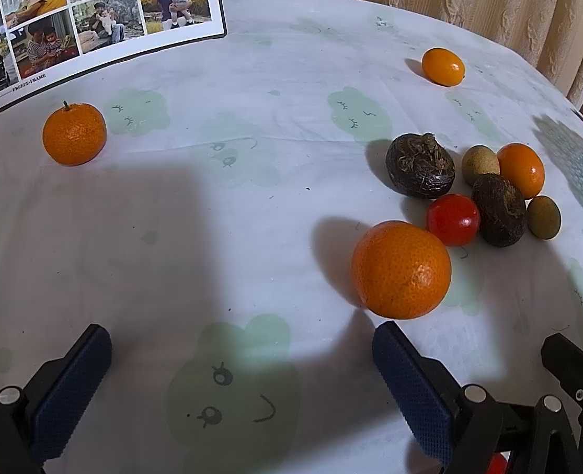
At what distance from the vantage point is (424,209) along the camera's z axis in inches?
6.32

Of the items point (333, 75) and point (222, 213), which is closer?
point (222, 213)

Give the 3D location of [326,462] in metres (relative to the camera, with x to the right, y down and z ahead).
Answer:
(0.015, 0.075, 0.089)

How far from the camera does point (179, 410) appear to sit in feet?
0.30

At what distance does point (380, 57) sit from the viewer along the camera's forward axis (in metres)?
0.28

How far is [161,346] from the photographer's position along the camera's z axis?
0.344 feet

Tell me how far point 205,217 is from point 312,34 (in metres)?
0.26

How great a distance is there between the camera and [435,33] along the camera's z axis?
37.3 centimetres

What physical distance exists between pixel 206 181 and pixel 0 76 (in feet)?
0.81

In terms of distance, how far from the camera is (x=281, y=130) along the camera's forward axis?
0.18m

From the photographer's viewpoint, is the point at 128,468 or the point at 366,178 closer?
the point at 128,468

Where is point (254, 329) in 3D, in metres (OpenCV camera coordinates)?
(-0.013, 0.034, 0.114)

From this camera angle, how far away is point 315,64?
0.25m

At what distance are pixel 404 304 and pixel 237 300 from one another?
62 millimetres

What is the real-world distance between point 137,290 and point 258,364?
56 millimetres

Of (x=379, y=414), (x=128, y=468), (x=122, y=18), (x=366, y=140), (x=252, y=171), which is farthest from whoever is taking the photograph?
(x=122, y=18)

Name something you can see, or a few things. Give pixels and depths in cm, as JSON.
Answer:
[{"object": "round table", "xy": [193, 214], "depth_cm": 14.1}, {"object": "small orange", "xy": [73, 134], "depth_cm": 13.6}, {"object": "large orange", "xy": [400, 269], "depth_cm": 10.2}, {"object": "photo card", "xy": [78, 21], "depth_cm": 19.2}]

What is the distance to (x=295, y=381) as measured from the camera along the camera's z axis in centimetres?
10.5
